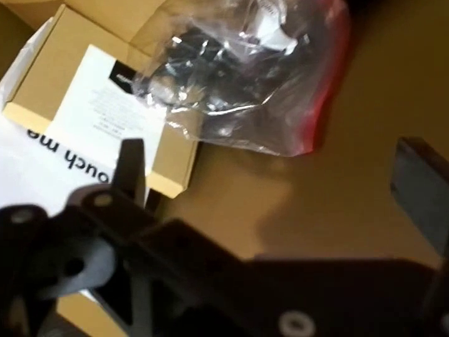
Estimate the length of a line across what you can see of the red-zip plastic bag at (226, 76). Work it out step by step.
Actual size ~ 24.8 cm
Edges: (148, 104), (348, 33)
Apparent size = sqrt((348 - 148)**2 + (104 - 33)**2) = 212 px
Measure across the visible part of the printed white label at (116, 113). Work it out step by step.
Actual size ~ 12.6 cm
Edges: (67, 89), (160, 136)
Apparent size = sqrt((160 - 67)**2 + (136 - 89)**2) = 104 px
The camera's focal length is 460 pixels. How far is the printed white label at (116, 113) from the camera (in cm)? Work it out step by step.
Depth = focal length * actual size / apparent size = 460 * 12.6 / 104 = 55.7 cm
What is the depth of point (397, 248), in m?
0.34
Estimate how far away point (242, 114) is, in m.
0.52
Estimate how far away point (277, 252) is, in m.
0.43
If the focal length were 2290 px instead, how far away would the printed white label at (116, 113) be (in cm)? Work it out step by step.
Depth = focal length * actual size / apparent size = 2290 * 12.6 / 104 = 277.4 cm
